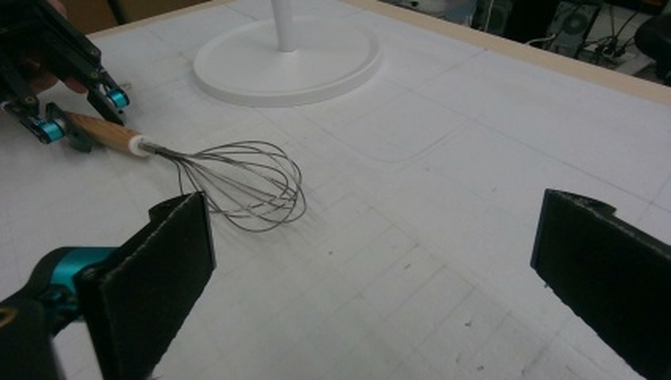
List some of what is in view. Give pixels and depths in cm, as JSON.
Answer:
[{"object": "whisk", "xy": [238, 186], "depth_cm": 24.7}]

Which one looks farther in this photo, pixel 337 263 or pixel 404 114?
pixel 404 114

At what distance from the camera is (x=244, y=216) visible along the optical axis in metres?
0.23

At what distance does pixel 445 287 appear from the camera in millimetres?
182

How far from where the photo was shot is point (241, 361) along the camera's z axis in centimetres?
16.1

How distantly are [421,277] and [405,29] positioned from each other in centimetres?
35.9

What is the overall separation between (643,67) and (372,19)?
5.492ft

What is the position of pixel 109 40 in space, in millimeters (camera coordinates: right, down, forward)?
(-308, -204, 467)

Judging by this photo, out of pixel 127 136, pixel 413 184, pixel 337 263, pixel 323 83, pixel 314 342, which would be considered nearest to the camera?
pixel 314 342

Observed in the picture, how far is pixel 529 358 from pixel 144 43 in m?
0.53

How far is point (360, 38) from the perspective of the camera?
0.40 meters

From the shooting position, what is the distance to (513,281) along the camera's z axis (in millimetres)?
182

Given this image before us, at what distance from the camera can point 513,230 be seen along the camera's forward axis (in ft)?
0.68

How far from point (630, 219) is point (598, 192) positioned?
0.079 feet

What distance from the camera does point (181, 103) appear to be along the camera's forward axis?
336 millimetres

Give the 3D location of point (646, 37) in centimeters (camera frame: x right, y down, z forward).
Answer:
(82.8, -40.5, 91.1)

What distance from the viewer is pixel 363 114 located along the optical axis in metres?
0.30

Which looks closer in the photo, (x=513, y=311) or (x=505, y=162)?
(x=513, y=311)
